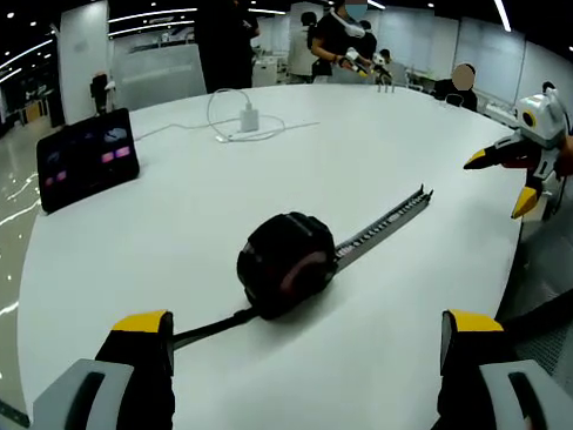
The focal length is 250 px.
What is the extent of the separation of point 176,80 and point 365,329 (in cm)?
120.8

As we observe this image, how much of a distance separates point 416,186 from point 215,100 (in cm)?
81.9

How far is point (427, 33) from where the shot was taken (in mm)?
4130

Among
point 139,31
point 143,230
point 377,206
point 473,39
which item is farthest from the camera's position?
point 139,31

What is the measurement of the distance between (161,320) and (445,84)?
241.3 centimetres

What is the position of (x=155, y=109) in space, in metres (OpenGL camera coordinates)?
(-0.531, 0.401, -0.826)

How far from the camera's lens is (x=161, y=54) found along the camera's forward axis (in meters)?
0.86

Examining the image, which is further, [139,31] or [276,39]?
[276,39]

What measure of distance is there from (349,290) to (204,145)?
0.44 m

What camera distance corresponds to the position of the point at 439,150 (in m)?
0.56

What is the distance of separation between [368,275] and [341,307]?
0.05 m

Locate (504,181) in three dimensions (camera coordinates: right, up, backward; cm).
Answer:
(55.1, 7.8, -45.0)

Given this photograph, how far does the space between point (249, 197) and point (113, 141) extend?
0.30 meters

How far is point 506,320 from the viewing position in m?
0.18

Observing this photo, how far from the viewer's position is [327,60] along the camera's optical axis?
1.38 meters

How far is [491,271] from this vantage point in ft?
0.79

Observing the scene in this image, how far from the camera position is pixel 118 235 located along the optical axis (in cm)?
29.1

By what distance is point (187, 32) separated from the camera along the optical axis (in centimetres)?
484.2

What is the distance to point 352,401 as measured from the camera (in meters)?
0.15

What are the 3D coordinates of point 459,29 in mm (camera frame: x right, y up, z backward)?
(3894, 4292, -3486)

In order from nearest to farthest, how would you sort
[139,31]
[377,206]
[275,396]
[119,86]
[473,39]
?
[275,396] → [377,206] → [119,86] → [473,39] → [139,31]

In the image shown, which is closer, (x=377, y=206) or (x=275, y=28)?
(x=377, y=206)

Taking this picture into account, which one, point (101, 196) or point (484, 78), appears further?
point (484, 78)
